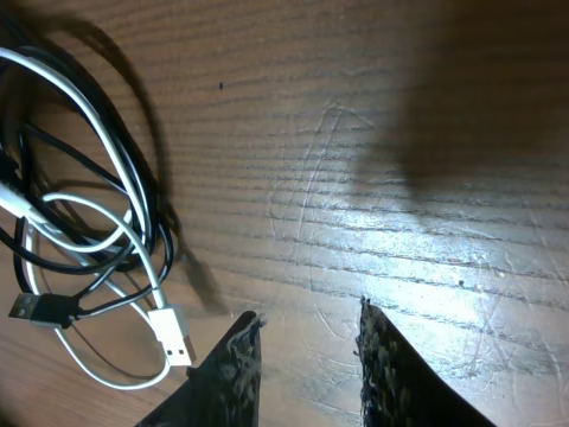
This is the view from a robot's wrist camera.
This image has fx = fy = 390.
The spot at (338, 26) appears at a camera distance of 0.105 metres.
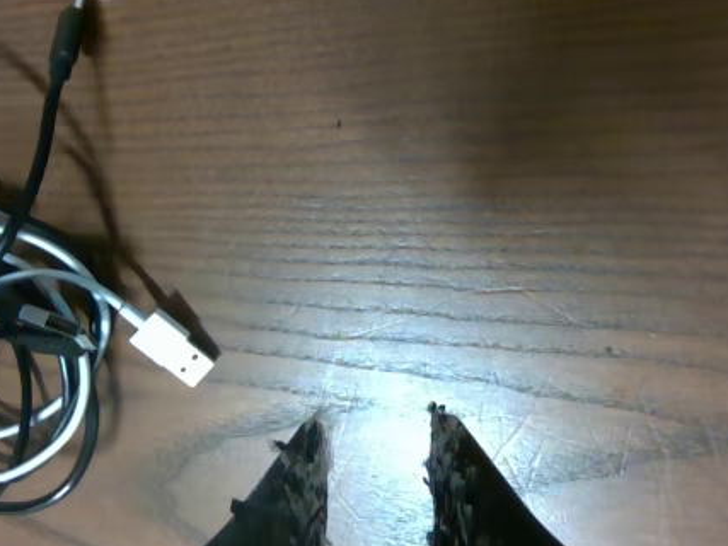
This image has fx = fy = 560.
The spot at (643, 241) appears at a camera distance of 0.147 metres.
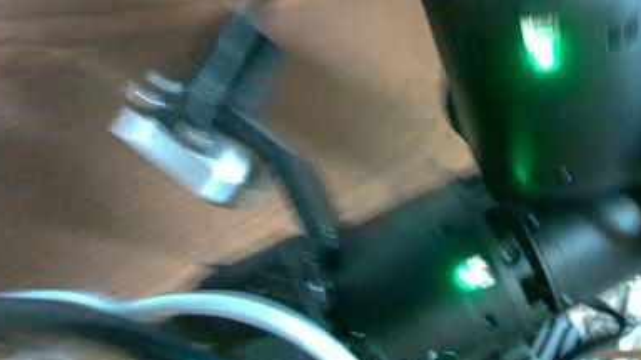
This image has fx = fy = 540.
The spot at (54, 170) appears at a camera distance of 0.323 metres.
